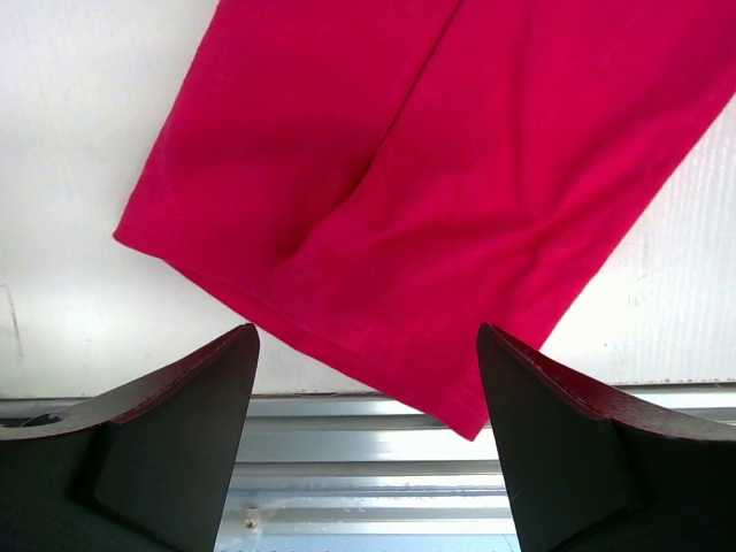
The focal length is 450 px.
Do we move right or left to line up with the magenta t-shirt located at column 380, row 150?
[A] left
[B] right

B

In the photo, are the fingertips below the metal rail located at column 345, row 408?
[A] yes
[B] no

B

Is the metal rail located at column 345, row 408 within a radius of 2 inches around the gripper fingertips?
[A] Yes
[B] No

B

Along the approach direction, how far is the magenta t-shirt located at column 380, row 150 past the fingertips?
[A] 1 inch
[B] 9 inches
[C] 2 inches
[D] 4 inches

D

